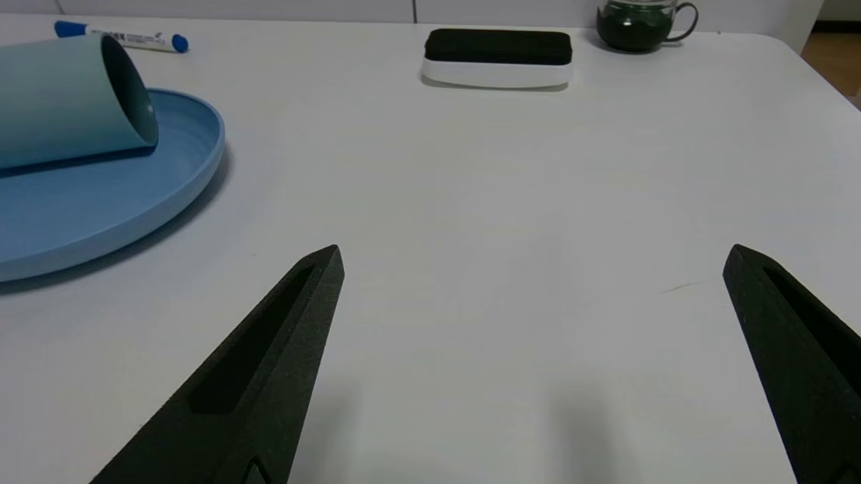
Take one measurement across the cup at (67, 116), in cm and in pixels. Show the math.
True size: about 7.2 cm
Endpoints: (57, 39), (74, 159)
Size in pixels = sqrt((74 - 57)^2 + (159 - 39)^2) = 121 px
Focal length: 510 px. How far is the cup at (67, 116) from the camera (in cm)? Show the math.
Depth = focal length * true size / size in pixels = 510 * 7.2 / 121 = 30.3 cm
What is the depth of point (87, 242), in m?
0.245
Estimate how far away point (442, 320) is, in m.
0.243
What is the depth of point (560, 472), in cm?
18.9
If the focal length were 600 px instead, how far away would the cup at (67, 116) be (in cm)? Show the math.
Depth = focal length * true size / size in pixels = 600 * 7.2 / 121 = 35.7 cm
